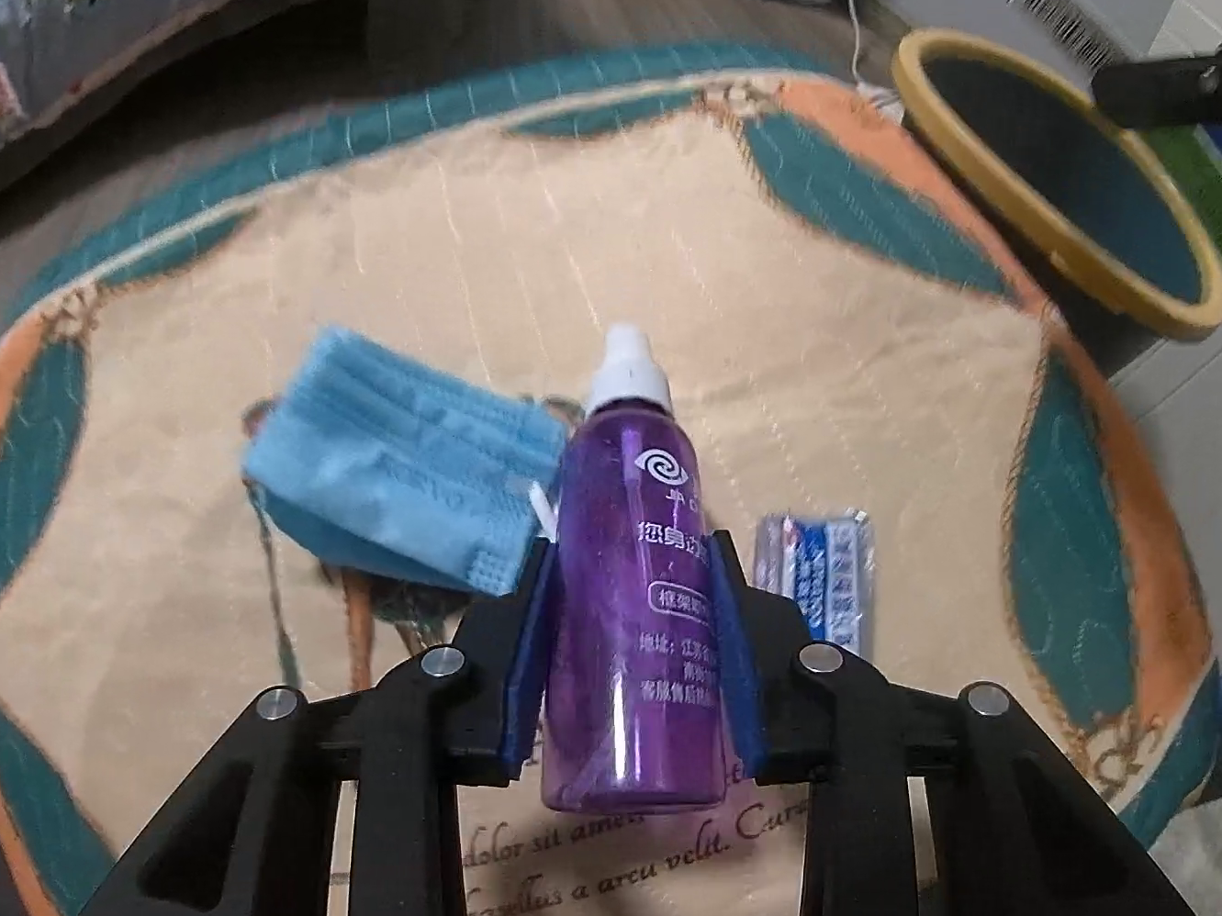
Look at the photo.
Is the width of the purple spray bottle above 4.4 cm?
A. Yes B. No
B. No
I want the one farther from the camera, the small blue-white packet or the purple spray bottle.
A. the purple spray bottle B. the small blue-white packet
B. the small blue-white packet
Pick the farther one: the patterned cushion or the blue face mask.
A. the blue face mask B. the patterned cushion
B. the patterned cushion
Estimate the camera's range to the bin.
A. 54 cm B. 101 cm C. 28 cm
C. 28 cm
